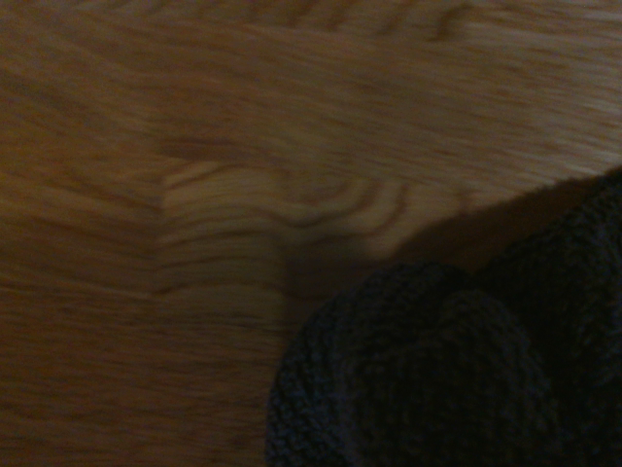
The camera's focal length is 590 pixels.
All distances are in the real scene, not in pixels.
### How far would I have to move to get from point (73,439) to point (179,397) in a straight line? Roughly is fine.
distance from point (73,439) to point (179,397) is roughly 4 cm

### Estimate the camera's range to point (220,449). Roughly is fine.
Point (220,449) lies at roughly 18 cm from the camera.

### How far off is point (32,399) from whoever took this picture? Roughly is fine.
Relative to the camera, point (32,399) sits at a depth of 19 cm.

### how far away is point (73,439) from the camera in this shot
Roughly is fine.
The estimated depth of point (73,439) from the camera is 19 cm.

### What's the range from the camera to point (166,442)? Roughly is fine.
In this image, the depth of point (166,442) is roughly 18 cm.

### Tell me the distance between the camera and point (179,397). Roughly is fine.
From where the picture was taken, point (179,397) is about 18 cm away.

